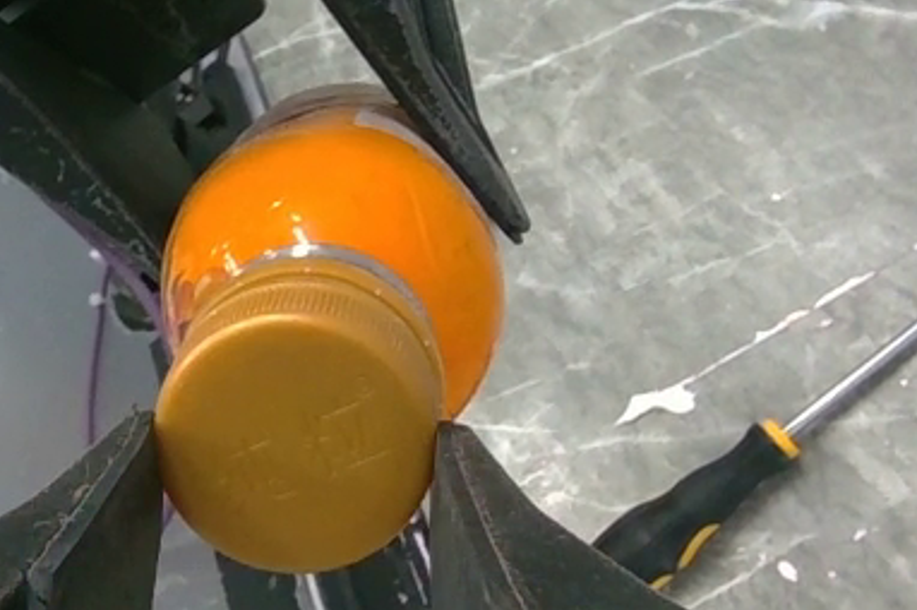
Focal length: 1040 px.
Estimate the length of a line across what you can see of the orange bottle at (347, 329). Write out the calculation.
Physical size ≈ 5.6 cm
Edge pixels: (166, 321), (494, 337)
Apparent size = sqrt((494 - 166)^2 + (337 - 321)^2) = 328 px
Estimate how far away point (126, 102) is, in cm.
24.2
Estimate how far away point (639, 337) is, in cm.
45.0
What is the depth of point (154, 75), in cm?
24.4
